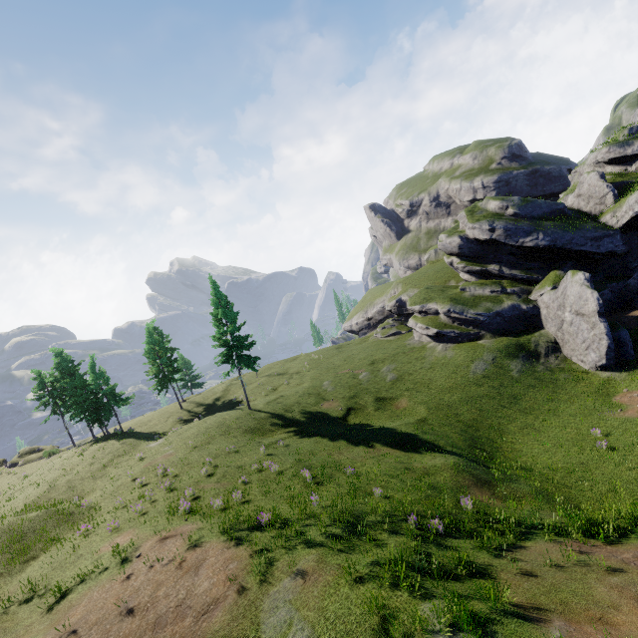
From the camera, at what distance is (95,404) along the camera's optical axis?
39938mm

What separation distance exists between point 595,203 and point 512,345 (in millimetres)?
18537

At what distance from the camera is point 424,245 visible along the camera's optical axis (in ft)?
221

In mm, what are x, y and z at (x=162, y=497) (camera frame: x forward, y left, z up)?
(19859, 9712, -11140)

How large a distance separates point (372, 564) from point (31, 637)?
1331 cm

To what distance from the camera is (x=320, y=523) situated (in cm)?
1439

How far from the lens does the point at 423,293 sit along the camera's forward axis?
44.1m

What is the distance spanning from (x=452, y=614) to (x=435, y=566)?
3036 mm

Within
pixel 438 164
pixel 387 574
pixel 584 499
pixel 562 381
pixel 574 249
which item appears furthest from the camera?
pixel 438 164

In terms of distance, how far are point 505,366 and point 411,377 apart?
30.9ft

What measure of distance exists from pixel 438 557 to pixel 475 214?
38.8 m

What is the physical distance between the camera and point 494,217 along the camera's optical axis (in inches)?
1474

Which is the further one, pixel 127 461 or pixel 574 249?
pixel 574 249

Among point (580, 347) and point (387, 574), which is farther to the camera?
point (580, 347)

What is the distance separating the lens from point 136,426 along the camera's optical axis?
45906 mm

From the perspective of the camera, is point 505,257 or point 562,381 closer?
point 562,381

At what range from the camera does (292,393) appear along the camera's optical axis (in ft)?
128

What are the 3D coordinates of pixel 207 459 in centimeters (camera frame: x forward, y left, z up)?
(2433, 848, -1068)

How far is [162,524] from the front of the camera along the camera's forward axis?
17.2 metres

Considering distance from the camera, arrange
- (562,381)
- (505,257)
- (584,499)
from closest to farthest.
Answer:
(584,499) → (562,381) → (505,257)

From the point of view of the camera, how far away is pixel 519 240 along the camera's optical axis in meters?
35.6

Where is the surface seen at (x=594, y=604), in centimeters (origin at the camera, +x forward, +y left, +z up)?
(895, -773, -801)

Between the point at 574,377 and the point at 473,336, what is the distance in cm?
1035
